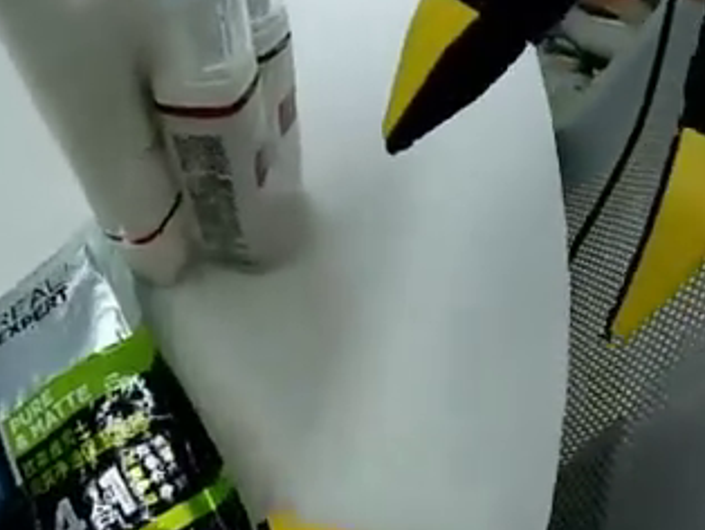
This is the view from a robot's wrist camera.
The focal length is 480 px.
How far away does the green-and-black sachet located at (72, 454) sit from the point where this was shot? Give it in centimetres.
13.0 centimetres.

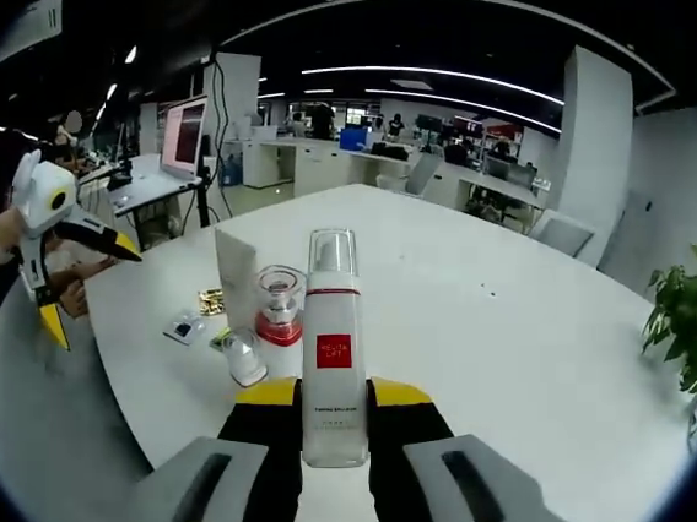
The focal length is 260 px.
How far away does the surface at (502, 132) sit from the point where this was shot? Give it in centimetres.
418.4 centimetres.

